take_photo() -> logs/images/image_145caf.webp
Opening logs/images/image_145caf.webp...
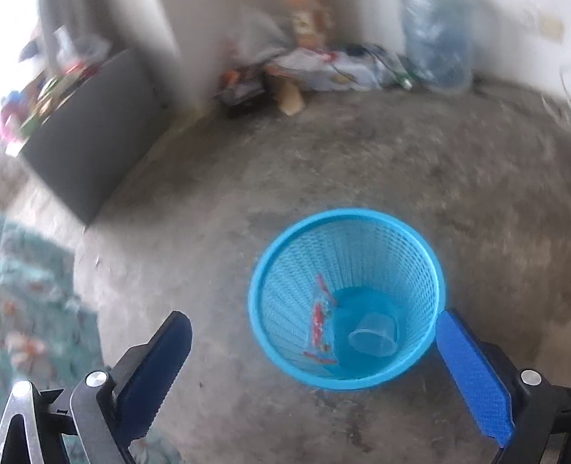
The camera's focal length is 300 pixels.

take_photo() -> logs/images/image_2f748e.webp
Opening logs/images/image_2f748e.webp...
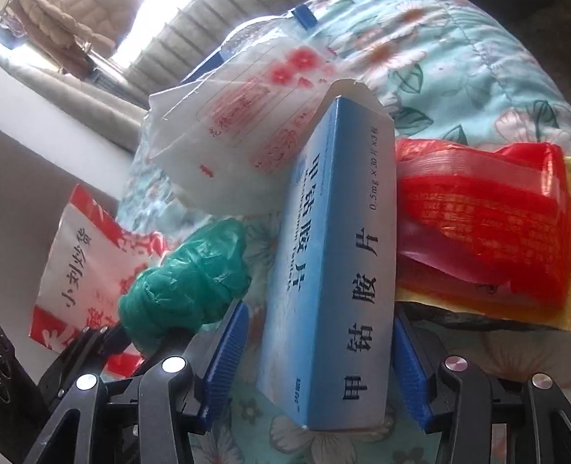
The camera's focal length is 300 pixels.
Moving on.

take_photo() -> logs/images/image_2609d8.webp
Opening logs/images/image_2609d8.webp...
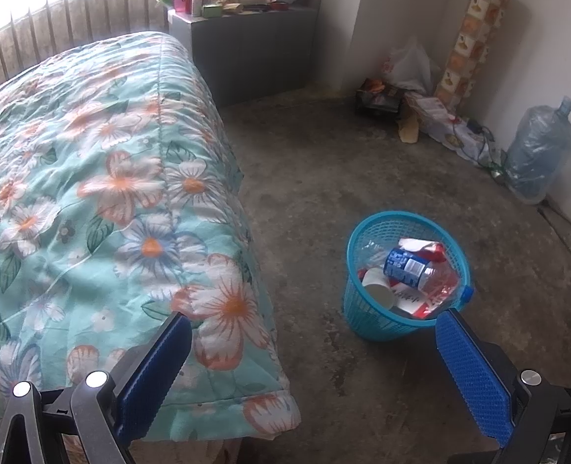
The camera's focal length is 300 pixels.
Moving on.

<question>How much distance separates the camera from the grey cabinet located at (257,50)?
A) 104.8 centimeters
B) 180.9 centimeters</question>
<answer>A</answer>
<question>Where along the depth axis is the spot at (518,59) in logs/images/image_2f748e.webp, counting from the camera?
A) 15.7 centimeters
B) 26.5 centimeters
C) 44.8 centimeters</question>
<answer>A</answer>
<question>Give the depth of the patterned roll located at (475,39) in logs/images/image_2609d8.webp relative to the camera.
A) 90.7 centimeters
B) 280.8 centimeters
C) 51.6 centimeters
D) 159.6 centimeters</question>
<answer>A</answer>
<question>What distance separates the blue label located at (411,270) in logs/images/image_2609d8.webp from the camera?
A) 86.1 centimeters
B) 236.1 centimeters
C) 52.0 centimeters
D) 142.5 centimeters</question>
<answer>C</answer>
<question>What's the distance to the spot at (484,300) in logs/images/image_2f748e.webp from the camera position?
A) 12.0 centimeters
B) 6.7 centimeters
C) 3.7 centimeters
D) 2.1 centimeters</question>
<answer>A</answer>
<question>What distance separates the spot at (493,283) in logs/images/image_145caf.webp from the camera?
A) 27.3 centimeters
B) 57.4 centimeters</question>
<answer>B</answer>
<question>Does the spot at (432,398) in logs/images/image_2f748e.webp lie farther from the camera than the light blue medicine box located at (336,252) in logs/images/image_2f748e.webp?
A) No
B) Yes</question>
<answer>A</answer>
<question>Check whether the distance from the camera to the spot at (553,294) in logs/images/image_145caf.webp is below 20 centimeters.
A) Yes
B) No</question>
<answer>B</answer>
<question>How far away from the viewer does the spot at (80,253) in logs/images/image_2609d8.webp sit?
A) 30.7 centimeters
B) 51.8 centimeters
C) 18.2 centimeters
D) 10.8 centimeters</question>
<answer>C</answer>
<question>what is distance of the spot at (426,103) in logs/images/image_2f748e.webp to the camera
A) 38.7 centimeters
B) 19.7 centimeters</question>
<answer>B</answer>
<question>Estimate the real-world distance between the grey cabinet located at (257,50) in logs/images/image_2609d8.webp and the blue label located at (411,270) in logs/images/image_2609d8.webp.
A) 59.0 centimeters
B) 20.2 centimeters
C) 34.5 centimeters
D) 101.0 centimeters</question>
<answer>D</answer>
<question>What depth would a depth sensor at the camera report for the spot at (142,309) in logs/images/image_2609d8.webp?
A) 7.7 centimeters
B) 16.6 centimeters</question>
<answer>B</answer>
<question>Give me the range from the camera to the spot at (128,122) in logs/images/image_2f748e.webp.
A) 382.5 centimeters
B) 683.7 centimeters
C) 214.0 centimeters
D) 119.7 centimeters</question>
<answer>D</answer>
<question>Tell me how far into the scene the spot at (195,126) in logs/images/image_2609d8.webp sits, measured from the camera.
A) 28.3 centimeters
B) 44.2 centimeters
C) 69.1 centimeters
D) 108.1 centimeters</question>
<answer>A</answer>
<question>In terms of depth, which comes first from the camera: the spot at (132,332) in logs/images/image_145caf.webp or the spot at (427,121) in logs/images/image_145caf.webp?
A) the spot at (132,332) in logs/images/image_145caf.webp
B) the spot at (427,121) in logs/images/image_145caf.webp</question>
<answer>A</answer>
